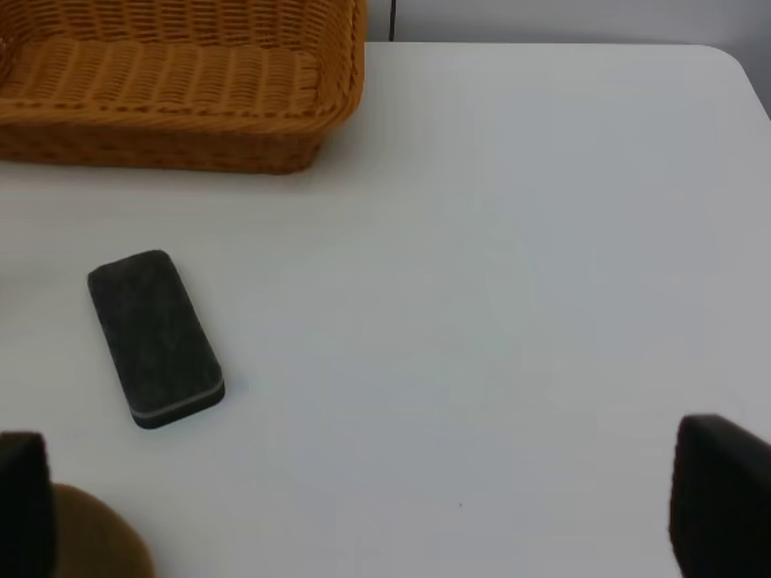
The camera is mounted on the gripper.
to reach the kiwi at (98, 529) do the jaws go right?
No.
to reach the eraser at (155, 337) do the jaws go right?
No.
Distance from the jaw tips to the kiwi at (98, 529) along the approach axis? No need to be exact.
19 cm.
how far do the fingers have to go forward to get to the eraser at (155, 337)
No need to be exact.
30 cm.
